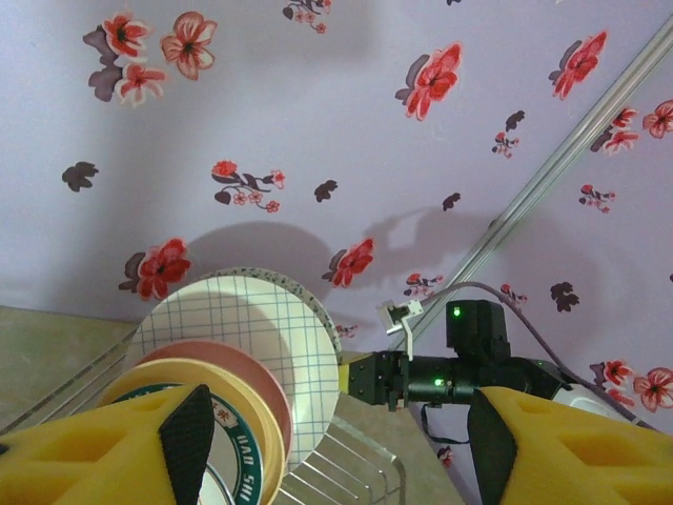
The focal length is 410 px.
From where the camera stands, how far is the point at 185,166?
1.775ft

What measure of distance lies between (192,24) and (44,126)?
0.648 ft

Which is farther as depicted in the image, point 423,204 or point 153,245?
point 423,204

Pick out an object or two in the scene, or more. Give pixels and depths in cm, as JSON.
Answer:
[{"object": "metal post", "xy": [567, 157], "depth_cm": 80.8}]

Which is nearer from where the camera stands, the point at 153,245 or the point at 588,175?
the point at 153,245

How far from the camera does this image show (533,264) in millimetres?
825

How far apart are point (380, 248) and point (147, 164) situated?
0.43m

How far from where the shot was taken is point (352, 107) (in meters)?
0.59

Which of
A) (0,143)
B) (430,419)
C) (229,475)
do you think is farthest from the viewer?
(430,419)

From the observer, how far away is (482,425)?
89 millimetres

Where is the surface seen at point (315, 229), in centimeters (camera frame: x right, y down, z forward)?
(-3.4, -3.7, 69.5)

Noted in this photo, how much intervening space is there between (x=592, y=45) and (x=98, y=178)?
80.7 centimetres

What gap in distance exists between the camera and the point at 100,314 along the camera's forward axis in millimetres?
615

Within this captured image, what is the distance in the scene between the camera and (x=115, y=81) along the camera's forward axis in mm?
452

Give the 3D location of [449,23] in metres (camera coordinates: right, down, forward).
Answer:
(0.158, -0.320, 0.575)

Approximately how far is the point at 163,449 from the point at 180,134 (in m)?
0.50

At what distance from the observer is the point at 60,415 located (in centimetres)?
47.7

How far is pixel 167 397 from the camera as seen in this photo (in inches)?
3.22
